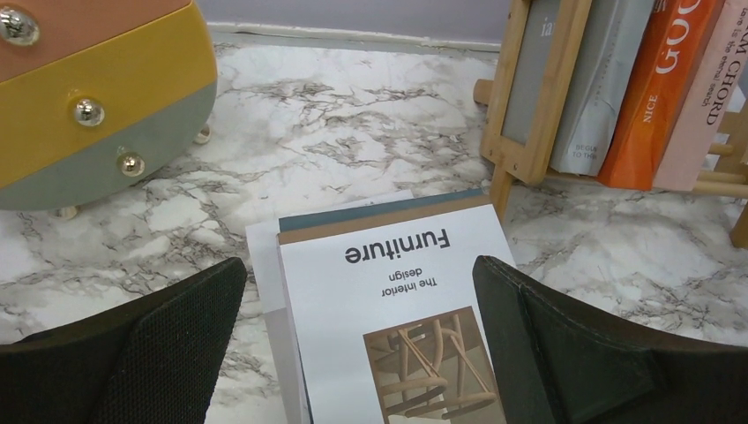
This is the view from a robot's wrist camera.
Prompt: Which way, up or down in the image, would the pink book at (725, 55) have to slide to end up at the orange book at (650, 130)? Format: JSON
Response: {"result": "down"}

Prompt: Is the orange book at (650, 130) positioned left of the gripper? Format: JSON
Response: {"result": false}

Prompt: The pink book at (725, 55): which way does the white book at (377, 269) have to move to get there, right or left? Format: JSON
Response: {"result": "right"}

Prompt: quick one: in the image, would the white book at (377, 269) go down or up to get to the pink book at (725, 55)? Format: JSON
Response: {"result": "up"}

